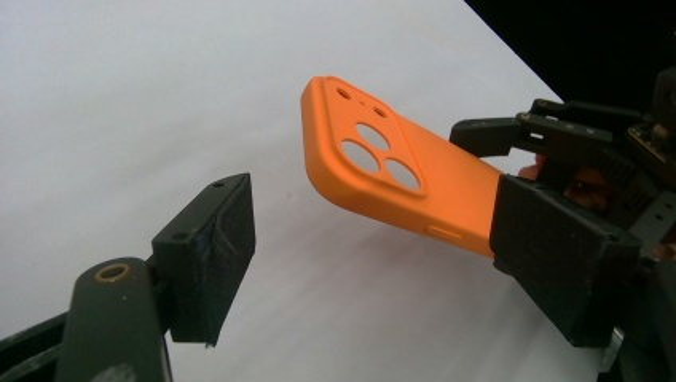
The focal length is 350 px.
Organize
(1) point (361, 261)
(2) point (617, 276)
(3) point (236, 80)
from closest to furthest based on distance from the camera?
1. (2) point (617, 276)
2. (1) point (361, 261)
3. (3) point (236, 80)

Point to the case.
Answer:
(399, 167)

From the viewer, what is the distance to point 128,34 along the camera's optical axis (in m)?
0.23

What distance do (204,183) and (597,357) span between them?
0.32 meters

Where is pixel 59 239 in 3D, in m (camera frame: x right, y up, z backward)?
(-0.135, -0.024, -0.167)

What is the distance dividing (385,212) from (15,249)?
0.17 metres

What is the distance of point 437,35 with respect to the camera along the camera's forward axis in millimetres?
399

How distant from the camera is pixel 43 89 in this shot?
196mm

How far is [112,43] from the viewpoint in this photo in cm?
22.7

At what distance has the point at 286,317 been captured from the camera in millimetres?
193

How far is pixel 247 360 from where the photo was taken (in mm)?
175

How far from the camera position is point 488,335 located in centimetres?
24.0

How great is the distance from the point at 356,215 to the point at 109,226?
14.6 centimetres

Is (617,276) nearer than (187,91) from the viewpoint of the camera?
Yes

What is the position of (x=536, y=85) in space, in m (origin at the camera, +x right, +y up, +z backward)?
(0.253, 0.135, -0.438)

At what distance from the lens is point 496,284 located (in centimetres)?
26.4

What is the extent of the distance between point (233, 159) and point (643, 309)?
0.678 feet

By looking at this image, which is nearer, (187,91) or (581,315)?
(581,315)
